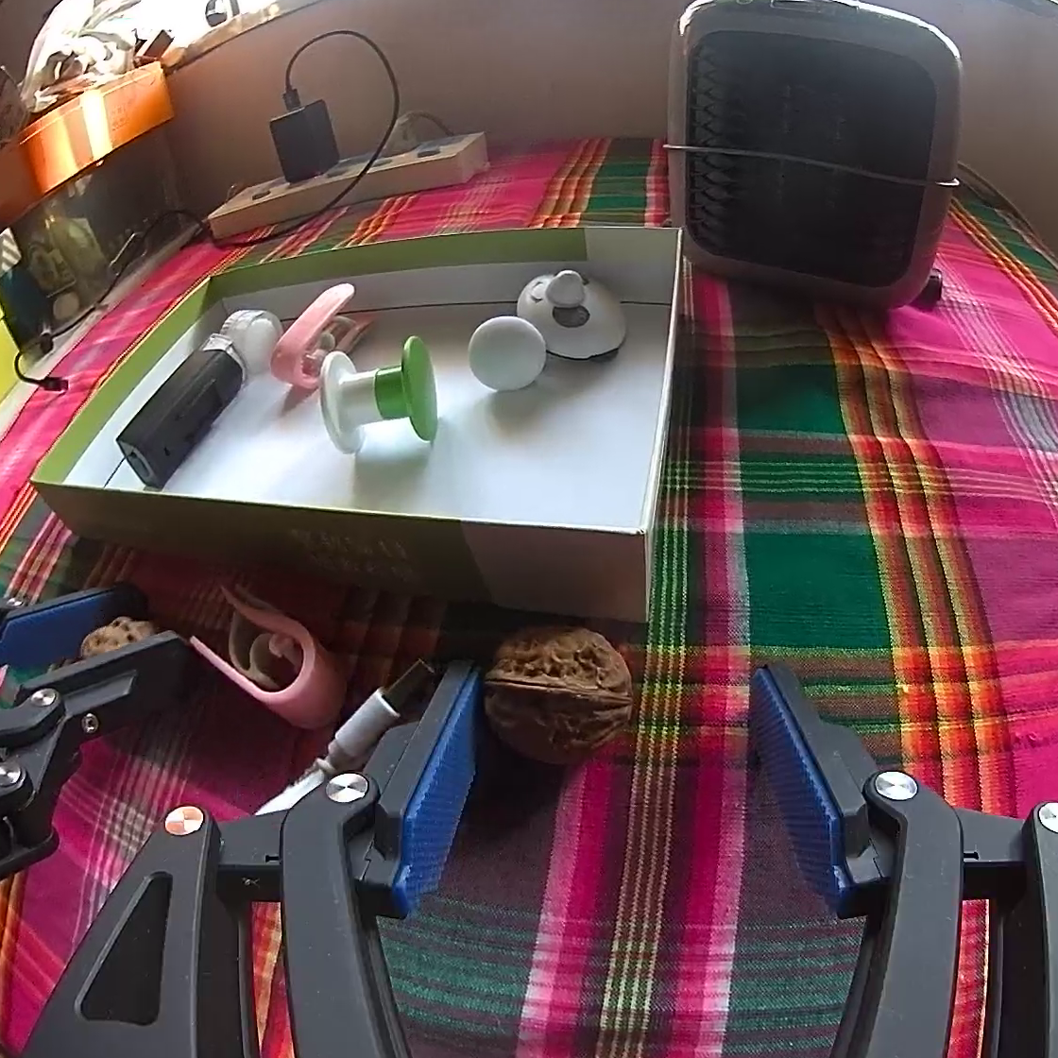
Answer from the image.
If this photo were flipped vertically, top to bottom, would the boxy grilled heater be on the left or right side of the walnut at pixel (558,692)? right
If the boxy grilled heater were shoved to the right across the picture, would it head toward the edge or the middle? the edge
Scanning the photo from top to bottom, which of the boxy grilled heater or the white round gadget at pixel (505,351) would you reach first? the boxy grilled heater
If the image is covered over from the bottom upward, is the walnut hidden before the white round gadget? yes
